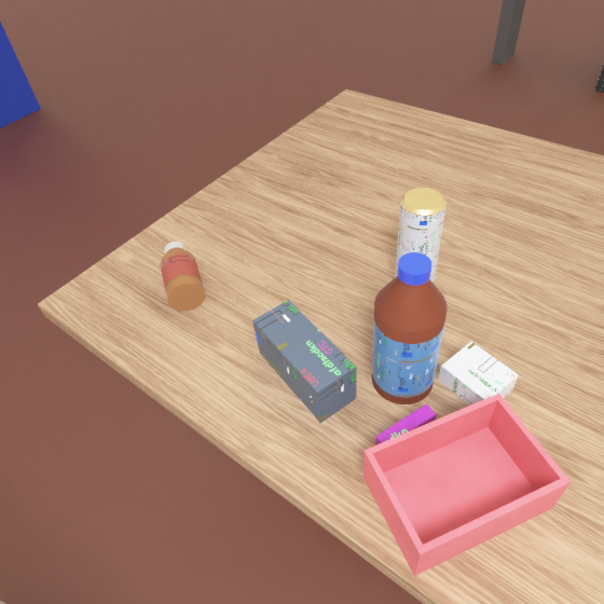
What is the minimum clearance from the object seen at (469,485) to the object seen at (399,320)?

5.3 cm

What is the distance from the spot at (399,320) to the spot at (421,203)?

18.4 cm

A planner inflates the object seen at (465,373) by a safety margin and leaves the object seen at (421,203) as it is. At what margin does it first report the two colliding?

11.3 cm

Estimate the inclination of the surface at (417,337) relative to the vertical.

1 degree

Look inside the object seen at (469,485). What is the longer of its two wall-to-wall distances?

13.6 cm

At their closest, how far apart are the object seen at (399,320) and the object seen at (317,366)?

2.5 cm

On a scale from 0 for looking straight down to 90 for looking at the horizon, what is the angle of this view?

43 degrees

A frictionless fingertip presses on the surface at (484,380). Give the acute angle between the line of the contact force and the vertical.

0 degrees

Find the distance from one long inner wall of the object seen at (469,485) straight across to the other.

8.7 cm

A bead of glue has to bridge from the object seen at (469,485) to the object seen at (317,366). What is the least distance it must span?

7.5 cm

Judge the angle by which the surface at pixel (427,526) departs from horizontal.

0 degrees

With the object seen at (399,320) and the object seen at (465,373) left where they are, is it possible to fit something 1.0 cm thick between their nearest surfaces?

No

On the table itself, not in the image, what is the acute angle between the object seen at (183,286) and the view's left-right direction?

71 degrees

